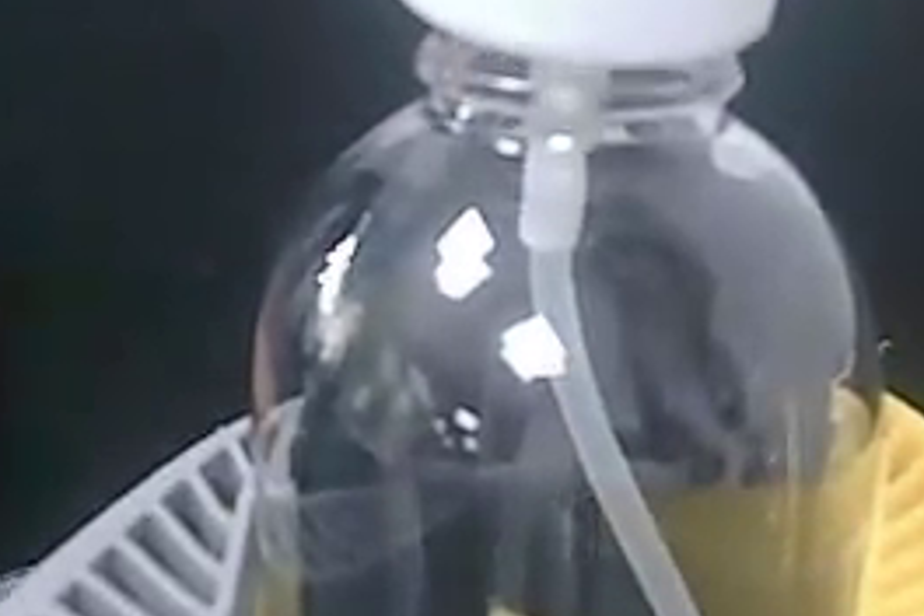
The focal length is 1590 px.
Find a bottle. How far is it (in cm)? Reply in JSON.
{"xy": [565, 404], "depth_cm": 9.3}
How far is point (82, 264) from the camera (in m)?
0.307
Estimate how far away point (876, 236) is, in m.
0.343
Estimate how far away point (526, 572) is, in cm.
9.5
